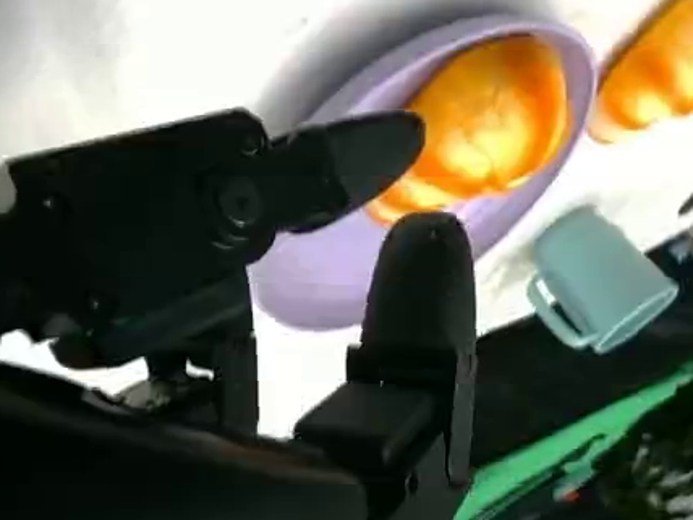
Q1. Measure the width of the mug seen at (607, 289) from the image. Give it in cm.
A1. 10.9

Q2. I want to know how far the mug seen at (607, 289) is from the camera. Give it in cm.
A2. 47.2

